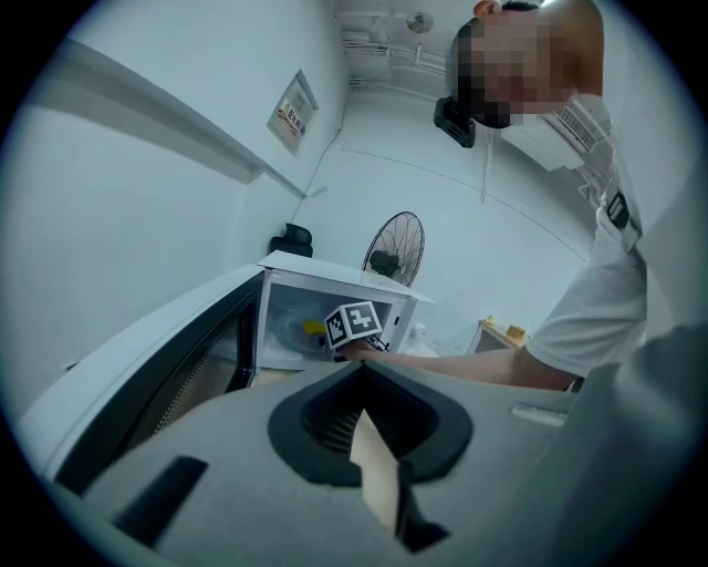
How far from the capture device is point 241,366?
25.3cm

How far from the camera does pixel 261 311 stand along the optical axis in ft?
0.969

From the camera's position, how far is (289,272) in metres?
0.301

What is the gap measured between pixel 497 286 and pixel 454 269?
0.599 meters

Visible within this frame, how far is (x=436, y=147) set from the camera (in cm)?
140.8

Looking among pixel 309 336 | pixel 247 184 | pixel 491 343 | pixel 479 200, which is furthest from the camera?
pixel 491 343

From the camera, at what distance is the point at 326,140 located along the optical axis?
1.431 metres

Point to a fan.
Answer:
(393, 246)

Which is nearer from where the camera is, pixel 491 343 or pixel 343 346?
pixel 343 346

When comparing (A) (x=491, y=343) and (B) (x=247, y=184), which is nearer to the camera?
(B) (x=247, y=184)

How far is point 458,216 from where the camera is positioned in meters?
1.504

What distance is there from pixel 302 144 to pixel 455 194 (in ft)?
5.041

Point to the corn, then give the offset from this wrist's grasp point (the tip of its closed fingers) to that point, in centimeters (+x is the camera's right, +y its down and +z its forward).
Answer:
(313, 328), offset (-13.1, 8.1, 34.8)

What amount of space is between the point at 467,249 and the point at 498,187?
0.859 metres

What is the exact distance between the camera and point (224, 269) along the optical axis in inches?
39.73

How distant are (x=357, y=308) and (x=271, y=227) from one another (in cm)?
130.7

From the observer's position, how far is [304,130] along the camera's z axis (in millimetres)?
1083

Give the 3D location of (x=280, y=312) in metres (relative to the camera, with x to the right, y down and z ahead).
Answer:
(-0.255, 0.105, 0.525)

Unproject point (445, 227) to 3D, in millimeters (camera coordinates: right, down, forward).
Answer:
(897, -546, 1537)
